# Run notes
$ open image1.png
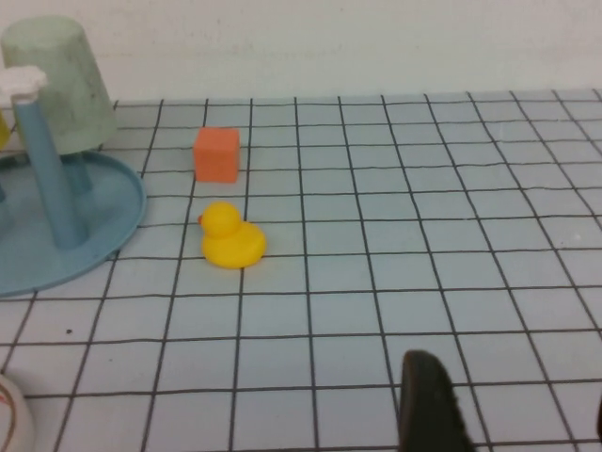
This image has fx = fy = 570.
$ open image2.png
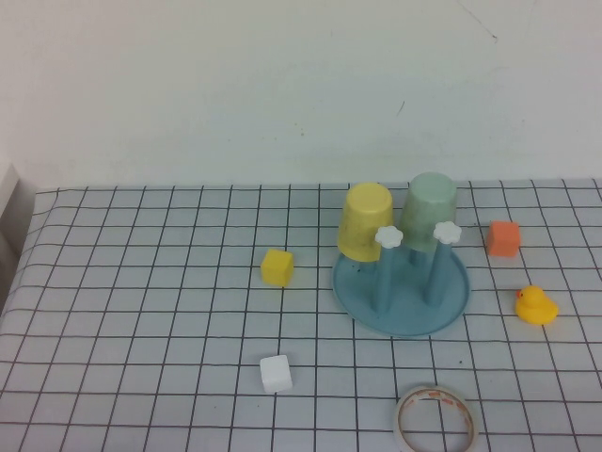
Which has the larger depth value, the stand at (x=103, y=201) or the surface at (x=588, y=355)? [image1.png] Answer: stand at (x=103, y=201)
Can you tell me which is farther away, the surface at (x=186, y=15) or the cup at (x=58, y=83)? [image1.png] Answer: surface at (x=186, y=15)
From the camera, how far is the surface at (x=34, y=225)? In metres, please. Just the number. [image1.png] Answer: 0.418
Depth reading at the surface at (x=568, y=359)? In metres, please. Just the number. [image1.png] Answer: 0.346
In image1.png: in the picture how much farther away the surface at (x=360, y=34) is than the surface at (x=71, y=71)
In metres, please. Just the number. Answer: 0.159
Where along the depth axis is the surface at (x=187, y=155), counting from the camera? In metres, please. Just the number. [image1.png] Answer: 0.491
